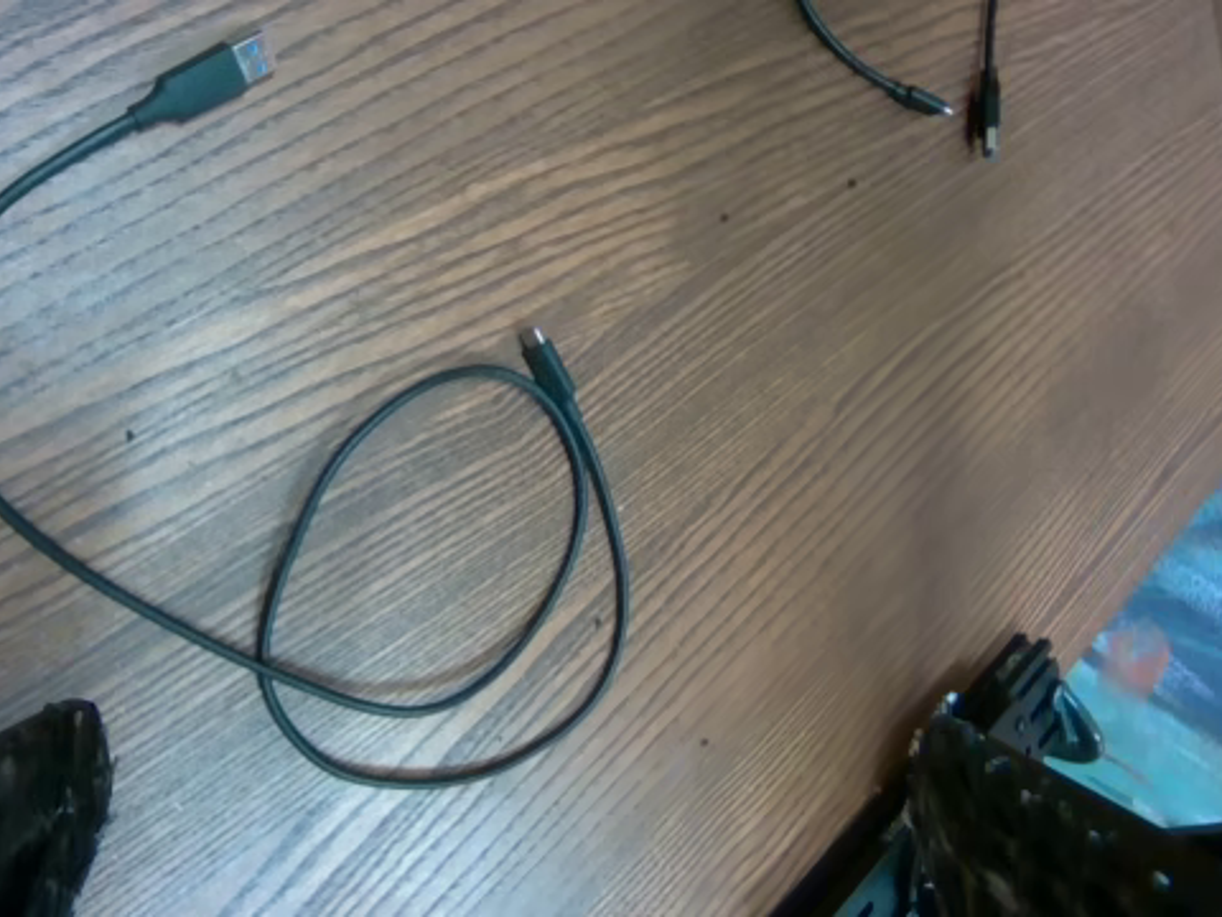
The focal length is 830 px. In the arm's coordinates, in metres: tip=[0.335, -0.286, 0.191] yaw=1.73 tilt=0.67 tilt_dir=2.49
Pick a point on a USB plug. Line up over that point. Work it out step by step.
USB plug: at (202, 85)
Spot straight below the gripper: (215, 551)
Error right in the image ≈ -0.007 m
Error up in the image ≈ 0.145 m
Image right, in the arm's axes = (cos(yaw), sin(yaw)) = (cos(1.73), sin(1.73)) = (-0.159, 0.987)
Image up, in the arm's axes = (-sin(yaw), cos(yaw)) = (-0.987, -0.159)
Move = error right × image right + error up × image up = -0.007 × (-0.159, 0.987) + 0.145 × (-0.987, -0.159) = (-0.142, -0.030) m
Target = tip + move = (0.335, -0.286) + (-0.142, -0.030) = (0.193, -0.316) m
Distance to move = √((-0.142)² + (-0.030)²) = 0.145 m
Lined up already (within 0.02 m)? 0.145 ≥ 0.02, so no
